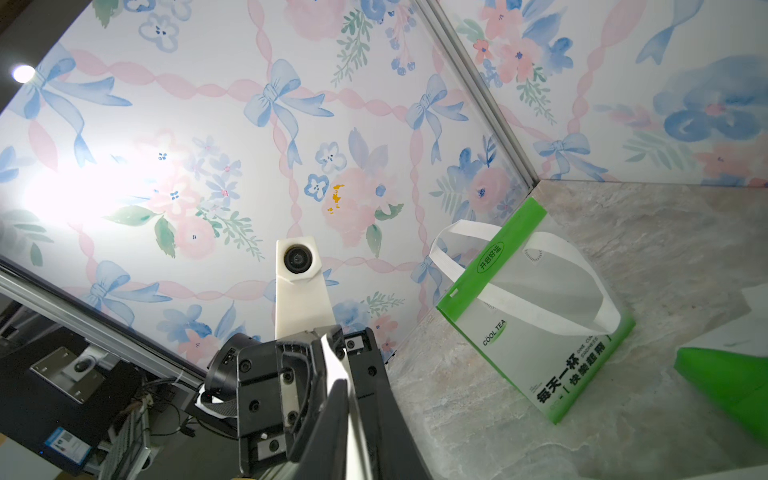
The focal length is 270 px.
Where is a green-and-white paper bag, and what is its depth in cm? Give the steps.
Pixel: (529, 302)
Opposite edges: (476, 349), (578, 250)
Apparent span = √((578 - 476)² + (349 - 250)²) = 142 px
Physical span ≈ 17.7 cm
Distance = focal length × physical span / apparent span = 270 × 17.7 / 142 = 33.7 cm
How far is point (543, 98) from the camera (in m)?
0.612
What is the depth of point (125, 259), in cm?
57.4
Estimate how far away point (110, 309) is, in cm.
59.0
